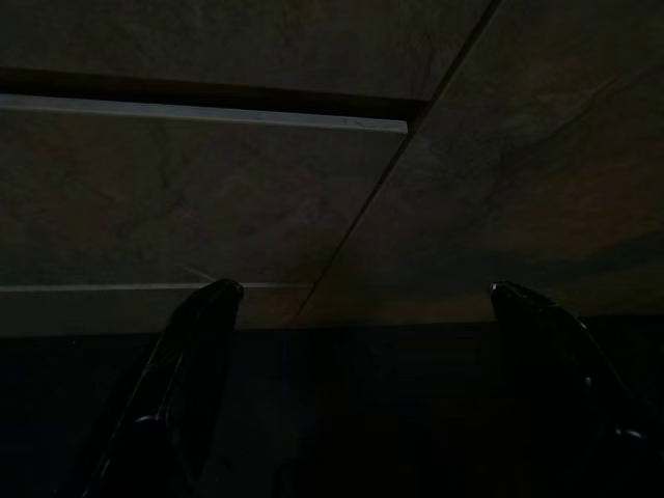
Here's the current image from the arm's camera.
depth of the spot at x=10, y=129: 6.6 in
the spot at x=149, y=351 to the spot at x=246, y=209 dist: 7.0 in
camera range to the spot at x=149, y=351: 3.2 in
